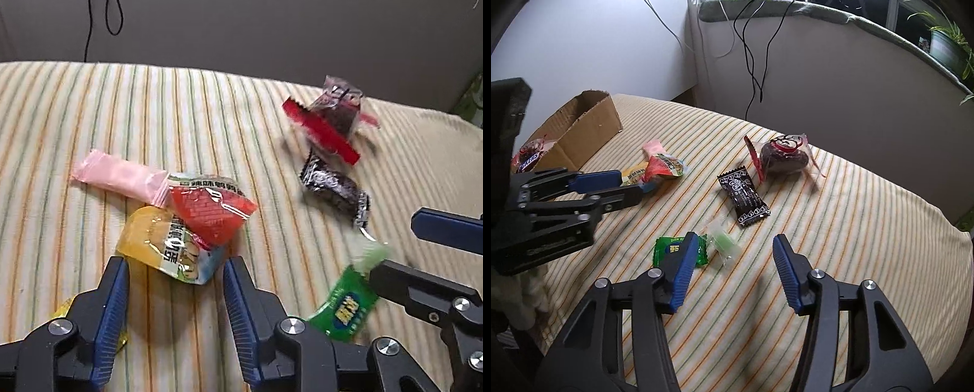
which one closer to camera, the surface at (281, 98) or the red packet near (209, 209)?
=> the red packet near (209, 209)
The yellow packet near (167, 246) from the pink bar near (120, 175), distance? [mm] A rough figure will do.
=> approx. 48mm
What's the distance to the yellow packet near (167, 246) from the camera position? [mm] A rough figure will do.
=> approx. 117mm
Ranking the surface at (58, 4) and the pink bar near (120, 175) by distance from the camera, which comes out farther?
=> the surface at (58, 4)
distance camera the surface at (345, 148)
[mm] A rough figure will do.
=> approx. 185mm
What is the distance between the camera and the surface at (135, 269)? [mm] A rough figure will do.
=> approx. 127mm
